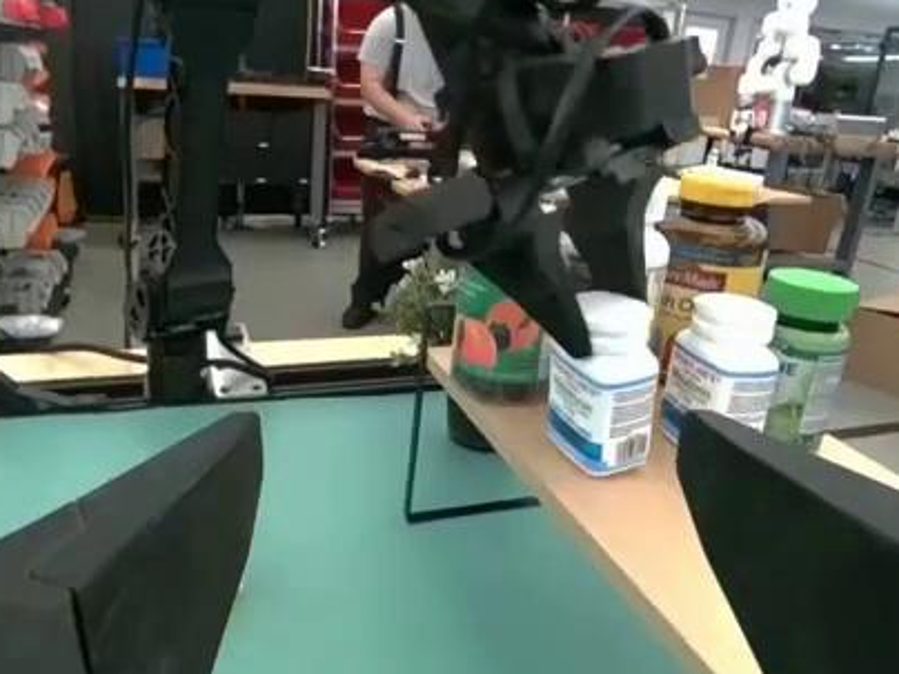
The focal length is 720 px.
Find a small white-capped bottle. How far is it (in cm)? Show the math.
Location: (601, 385)
Endpoints: (604, 292), (604, 474)
Span in the image = 474 − 292 = 182 px
Actual span ≈ 9.0 cm
Distance = focal length × actual span / span in the image = 720 × 9.0 / 182 = 35.6 cm
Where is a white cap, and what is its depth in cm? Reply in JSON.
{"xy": [735, 319], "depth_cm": 36.0}
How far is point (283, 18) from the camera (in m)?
4.257
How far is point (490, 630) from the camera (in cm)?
45.9
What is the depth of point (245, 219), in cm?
447.7
